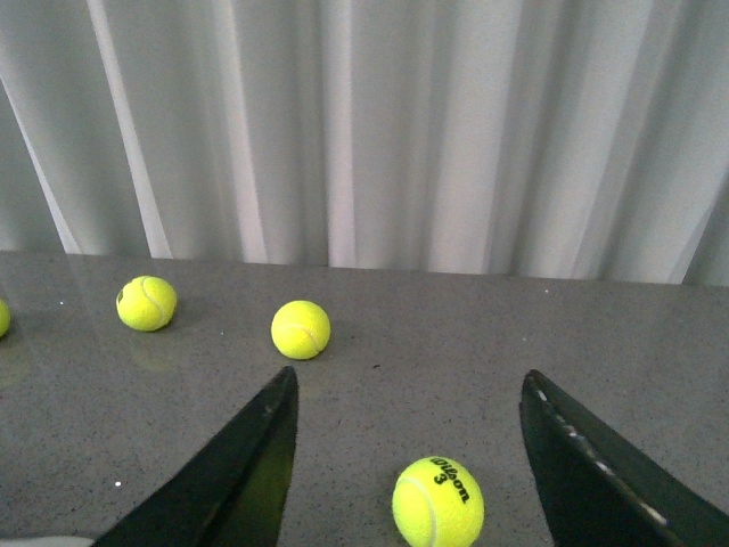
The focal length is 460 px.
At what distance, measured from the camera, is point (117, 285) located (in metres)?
0.668

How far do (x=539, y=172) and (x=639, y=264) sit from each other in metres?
0.233

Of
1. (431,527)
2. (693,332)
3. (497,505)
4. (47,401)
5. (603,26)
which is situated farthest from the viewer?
(693,332)

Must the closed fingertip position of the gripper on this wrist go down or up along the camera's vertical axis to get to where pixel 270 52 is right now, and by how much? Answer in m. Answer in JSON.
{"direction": "up", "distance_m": 0.313}

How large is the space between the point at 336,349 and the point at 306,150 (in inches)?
11.78

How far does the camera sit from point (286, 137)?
2.114 ft

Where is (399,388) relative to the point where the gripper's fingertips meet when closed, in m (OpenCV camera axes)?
(0.030, 0.097, 0.397)

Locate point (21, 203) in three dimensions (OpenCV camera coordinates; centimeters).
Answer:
(-56.8, -12.5, 74.1)

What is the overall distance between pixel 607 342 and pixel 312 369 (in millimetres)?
376

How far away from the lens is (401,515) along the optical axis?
33.2 cm

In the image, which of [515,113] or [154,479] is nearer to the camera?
[154,479]

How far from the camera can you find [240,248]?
759 mm

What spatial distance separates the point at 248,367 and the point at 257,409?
45.8 centimetres

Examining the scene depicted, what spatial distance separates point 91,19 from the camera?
1.820ft

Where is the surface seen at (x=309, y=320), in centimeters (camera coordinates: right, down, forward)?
(-6.3, 4.7, 51.1)

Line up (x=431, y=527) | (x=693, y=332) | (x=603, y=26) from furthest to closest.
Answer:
(x=693, y=332) → (x=603, y=26) → (x=431, y=527)

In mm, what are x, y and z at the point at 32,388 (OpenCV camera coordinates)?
(-360, 118, 486)

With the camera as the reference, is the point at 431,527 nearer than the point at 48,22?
Yes

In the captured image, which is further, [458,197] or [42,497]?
[458,197]

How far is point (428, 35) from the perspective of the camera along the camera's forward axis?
22.42 inches

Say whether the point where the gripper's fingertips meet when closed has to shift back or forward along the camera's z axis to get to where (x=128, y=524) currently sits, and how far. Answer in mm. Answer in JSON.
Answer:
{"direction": "back", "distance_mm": 42}

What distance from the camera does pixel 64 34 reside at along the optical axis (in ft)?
1.958

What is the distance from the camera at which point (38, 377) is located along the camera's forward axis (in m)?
0.500

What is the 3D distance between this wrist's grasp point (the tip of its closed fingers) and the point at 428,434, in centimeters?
36.9

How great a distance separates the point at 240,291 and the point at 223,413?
0.782 ft

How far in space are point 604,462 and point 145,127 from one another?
697 millimetres

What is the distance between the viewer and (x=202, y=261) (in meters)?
0.742
